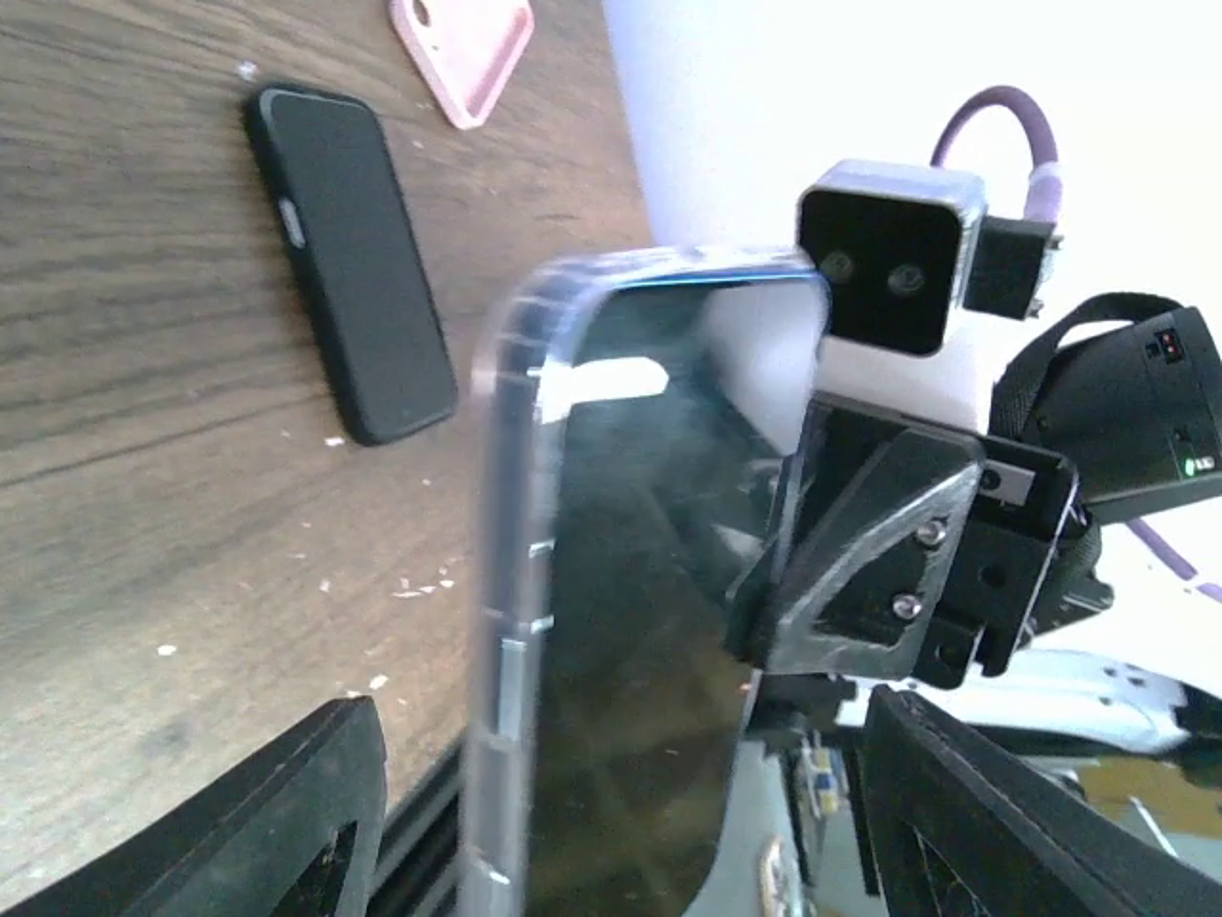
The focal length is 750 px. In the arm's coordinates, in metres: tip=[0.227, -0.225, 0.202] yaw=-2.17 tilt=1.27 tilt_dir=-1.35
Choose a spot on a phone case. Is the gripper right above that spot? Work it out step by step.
Phone case: pixel (537, 329)
Spot straight below the gripper: (515, 738)
Error right in the image ≈ -0.029 m, ignoring height (the point only appears right of the landing spot because of the viewpoint)
Error up in the image ≈ 0.044 m
Image right, in the arm's axes = (cos(yaw), sin(yaw)) = (cos(-2.17), sin(-2.17)) = (-0.564, -0.826)
Image up, in the arm's axes = (-sin(yaw), cos(yaw)) = (0.826, -0.564)
Move = error right * image right + error up * image up = -0.029 * (-0.564, -0.826) + 0.044 * (0.826, -0.564) = (0.053, -0.001) m
Target = tip + move = (0.227, -0.225) + (0.053, -0.001) = (0.280, -0.226) m
Distance to move = sqrt(0.053^2 + (-0.001)^2) = 0.053 m
Lined up (within 0.02 m)? 0.053 >= 0.02, so no
